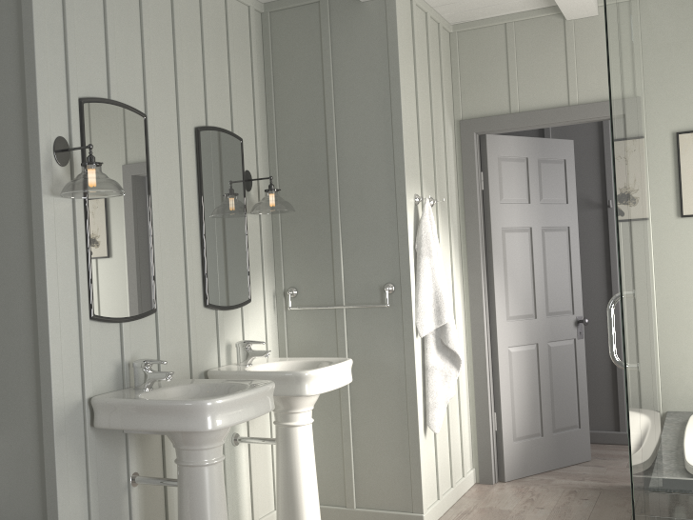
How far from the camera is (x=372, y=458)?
432cm

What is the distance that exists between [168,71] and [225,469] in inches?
72.7

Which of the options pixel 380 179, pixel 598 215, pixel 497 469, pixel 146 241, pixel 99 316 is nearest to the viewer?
pixel 99 316

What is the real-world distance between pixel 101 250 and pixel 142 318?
1.21 feet

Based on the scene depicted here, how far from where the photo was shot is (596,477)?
205 inches

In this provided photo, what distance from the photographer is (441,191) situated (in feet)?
15.9

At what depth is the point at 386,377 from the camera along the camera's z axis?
4.29m

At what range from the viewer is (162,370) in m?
3.49

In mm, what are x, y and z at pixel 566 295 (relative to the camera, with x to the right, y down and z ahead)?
(1413, 231, 5556)

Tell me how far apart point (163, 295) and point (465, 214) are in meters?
2.25

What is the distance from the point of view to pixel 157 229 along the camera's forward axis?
3517 millimetres

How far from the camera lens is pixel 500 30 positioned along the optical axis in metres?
5.09

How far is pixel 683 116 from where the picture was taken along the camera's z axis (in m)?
2.04

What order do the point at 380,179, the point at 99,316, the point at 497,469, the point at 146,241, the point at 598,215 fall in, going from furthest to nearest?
1. the point at 598,215
2. the point at 497,469
3. the point at 380,179
4. the point at 146,241
5. the point at 99,316

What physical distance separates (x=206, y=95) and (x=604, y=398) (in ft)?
12.3

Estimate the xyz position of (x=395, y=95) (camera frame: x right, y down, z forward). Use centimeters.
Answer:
(24, -82, 426)

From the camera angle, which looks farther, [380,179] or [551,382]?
[551,382]

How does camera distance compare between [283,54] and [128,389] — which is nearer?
[128,389]

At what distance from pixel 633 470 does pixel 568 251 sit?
11.9 ft

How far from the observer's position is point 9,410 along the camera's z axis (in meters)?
2.97

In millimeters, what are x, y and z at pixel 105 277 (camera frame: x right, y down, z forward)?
(-927, 68, 3170)

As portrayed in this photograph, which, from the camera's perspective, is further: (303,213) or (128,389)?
(303,213)

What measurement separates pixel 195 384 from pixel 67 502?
699mm
